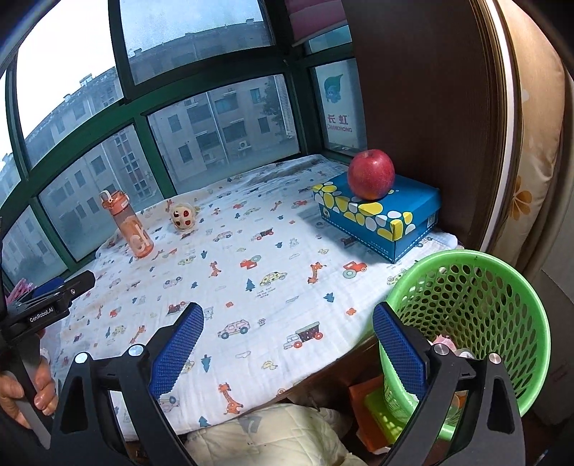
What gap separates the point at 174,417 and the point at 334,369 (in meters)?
0.239

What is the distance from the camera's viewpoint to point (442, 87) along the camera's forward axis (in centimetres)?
22.0

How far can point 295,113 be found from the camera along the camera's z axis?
804 millimetres

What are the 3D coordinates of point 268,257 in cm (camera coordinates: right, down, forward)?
(-3.5, 2.7, 44.4)

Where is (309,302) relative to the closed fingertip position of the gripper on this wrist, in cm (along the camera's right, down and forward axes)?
(3.4, 5.3, 20.1)

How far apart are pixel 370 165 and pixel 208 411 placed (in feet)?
1.419

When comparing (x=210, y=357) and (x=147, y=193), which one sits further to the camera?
(x=147, y=193)

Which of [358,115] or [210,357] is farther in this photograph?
[358,115]

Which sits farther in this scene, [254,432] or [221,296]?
[221,296]

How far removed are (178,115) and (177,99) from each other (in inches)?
2.51

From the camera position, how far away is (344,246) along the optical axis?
41.5 centimetres

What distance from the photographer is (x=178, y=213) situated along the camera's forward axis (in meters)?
0.587

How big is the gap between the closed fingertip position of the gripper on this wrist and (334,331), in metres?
0.183

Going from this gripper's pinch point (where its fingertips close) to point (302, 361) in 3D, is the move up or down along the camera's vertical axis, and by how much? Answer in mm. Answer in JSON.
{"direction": "down", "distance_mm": 114}

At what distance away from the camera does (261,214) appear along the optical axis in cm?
59.0

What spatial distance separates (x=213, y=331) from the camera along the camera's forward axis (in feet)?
1.078

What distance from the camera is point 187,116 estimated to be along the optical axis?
0.646m

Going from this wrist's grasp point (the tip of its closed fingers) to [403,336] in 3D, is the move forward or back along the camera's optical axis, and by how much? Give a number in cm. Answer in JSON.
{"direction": "back", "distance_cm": 5.1}

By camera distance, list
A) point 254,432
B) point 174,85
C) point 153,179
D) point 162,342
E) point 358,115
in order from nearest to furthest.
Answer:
point 162,342 → point 254,432 → point 174,85 → point 153,179 → point 358,115

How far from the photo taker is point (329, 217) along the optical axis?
1.549 feet

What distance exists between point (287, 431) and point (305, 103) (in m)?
1.011

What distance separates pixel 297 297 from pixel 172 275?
31.6 cm

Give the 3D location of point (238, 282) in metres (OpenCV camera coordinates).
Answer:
(-0.090, 0.073, 0.408)

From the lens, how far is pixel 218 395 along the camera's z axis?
233mm

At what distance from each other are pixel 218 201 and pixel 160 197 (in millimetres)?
261

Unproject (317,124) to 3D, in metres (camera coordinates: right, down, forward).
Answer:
(0.130, -0.506, 0.830)

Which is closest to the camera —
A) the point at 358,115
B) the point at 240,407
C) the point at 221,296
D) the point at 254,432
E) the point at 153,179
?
the point at 240,407
